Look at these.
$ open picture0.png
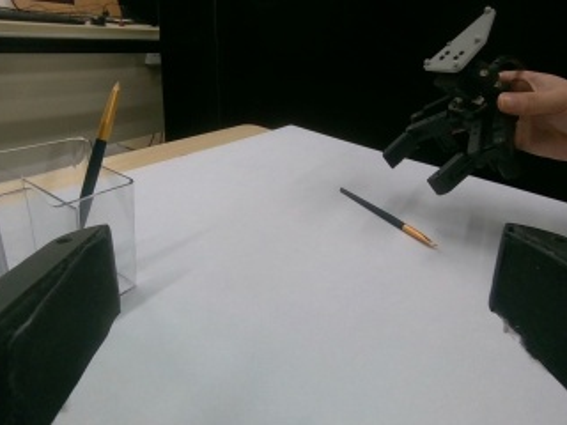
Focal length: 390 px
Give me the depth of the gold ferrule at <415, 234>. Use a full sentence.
Along the camera's viewing axis, the gold ferrule at <415, 234> is 16.3 inches out.
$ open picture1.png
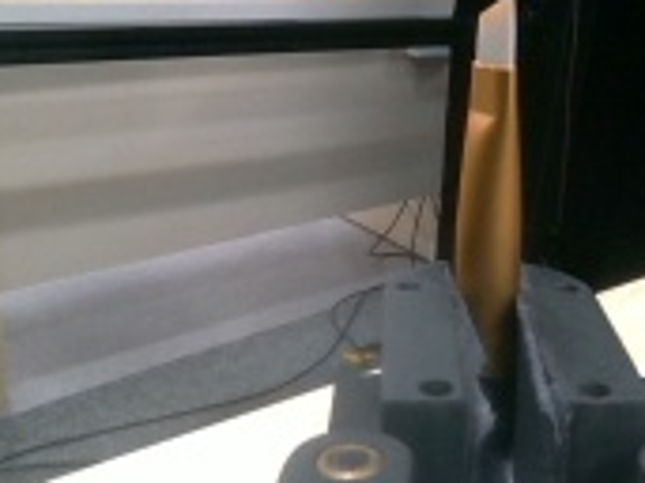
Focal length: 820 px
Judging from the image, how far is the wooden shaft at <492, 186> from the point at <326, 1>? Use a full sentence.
distance from the wooden shaft at <492, 186> to the point at <326, 1> is roughly 60.0 inches
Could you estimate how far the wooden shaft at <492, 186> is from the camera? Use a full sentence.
The camera sees the wooden shaft at <492, 186> at a depth of 3.8 inches.
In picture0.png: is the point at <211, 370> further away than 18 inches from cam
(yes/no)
No
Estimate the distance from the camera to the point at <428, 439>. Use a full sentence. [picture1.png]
The photo places the point at <428, 439> at a depth of 3.0 inches.
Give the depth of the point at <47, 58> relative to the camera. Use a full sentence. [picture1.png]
Looking through the camera, the point at <47, 58> is about 36.9 inches away.
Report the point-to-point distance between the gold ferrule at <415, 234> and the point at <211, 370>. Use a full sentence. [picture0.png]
The gold ferrule at <415, 234> and the point at <211, 370> sit about 10.7 inches from each other.
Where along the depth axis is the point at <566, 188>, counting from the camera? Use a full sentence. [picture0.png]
Looking through the camera, the point at <566, 188> is about 36.1 inches away.
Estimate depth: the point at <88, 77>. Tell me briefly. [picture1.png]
The depth of the point at <88, 77> is 55.7 inches.
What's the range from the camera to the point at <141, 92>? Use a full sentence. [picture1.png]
From the lens, the point at <141, 92> is about 58.2 inches away.
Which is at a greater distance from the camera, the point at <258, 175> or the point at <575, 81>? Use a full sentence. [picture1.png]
As for the point at <258, 175> and the point at <575, 81>, the farther away is the point at <258, 175>.
